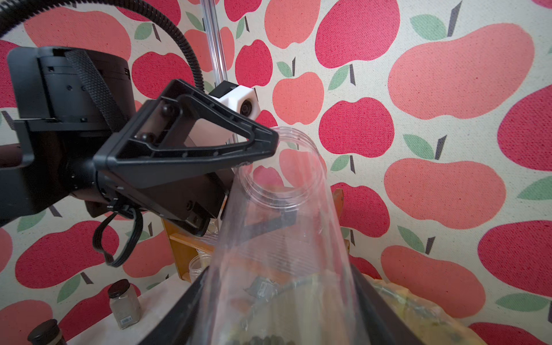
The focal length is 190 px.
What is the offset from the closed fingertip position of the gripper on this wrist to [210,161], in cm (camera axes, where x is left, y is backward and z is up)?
(3.3, 0.1, 5.3)

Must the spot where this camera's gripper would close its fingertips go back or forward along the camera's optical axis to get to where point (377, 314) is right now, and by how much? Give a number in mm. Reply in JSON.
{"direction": "back", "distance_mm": 31}

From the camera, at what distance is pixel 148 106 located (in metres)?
0.120

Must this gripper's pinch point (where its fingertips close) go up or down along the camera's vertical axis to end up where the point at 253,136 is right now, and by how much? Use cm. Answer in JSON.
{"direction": "up", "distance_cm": 6.5}

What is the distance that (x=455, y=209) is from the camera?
386 millimetres

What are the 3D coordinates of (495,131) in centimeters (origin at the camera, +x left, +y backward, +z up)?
(-37.0, -32.7, 5.5)

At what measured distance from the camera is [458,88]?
13.59 inches

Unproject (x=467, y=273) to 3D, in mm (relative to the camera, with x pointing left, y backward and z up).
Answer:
(-389, -395, -205)

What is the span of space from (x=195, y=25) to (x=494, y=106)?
830 mm

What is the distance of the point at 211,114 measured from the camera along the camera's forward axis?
110mm

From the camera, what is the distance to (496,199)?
343 mm

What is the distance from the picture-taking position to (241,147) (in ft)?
0.317

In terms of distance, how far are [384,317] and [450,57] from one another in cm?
45.1

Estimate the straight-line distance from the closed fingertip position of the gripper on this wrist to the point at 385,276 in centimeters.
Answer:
55.4

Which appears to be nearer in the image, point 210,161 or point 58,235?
point 210,161

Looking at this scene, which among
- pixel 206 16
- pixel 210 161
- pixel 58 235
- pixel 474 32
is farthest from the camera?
pixel 206 16

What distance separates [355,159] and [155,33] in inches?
27.15

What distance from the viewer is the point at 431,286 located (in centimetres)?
44.5

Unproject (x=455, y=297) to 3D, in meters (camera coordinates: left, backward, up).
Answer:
(-0.386, -0.417, -0.265)

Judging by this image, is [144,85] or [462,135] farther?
[144,85]

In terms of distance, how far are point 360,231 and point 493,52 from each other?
1.374 ft

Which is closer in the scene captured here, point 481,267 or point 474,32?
point 474,32

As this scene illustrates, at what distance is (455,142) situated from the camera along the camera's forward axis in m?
0.363

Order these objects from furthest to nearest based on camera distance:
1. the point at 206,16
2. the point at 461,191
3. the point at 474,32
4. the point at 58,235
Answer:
the point at 206,16
the point at 58,235
the point at 461,191
the point at 474,32

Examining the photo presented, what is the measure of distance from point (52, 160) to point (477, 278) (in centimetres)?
64.5

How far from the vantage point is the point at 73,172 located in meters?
0.145

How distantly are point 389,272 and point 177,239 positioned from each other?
1.921ft
